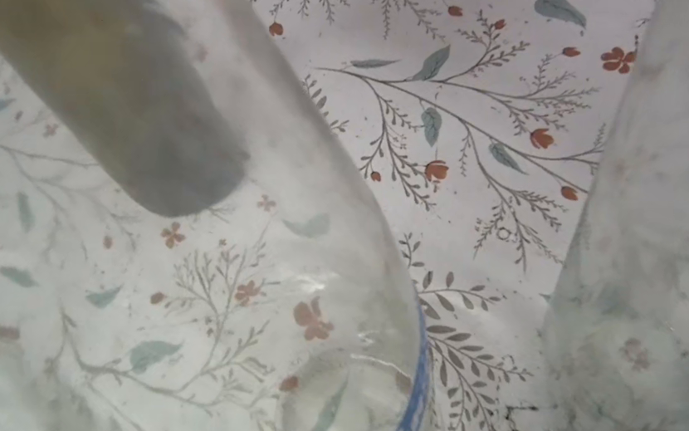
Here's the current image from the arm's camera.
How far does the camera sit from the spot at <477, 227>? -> 10 inches
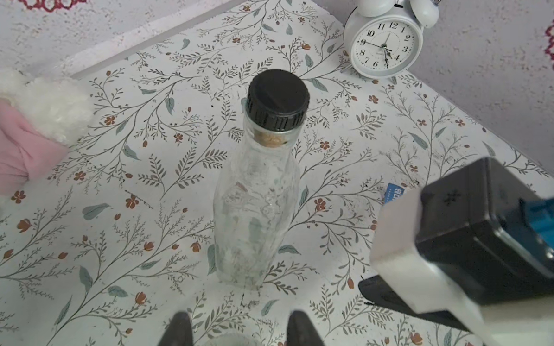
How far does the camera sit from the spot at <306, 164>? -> 17 inches
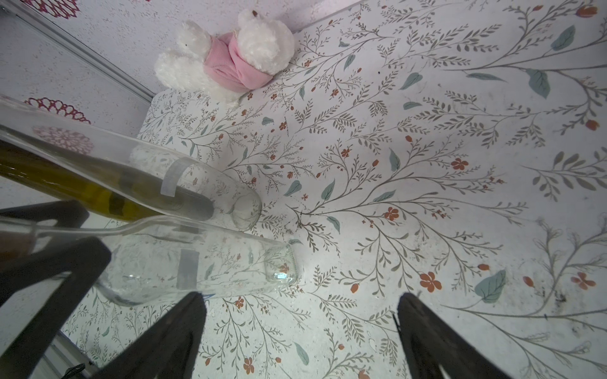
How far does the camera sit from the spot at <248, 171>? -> 16 inches
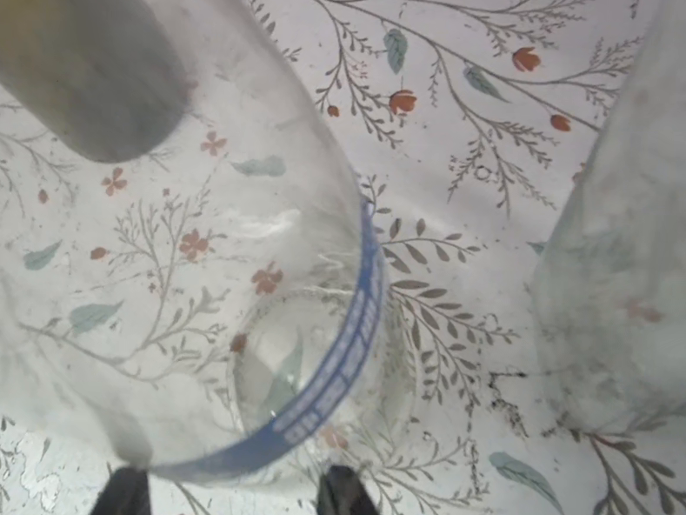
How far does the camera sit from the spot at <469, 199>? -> 10 inches
